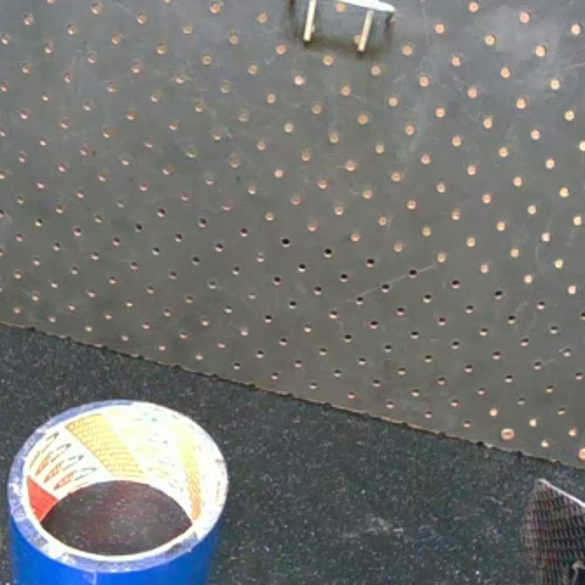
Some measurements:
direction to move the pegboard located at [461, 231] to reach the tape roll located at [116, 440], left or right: left
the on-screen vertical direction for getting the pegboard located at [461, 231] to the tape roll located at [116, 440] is down
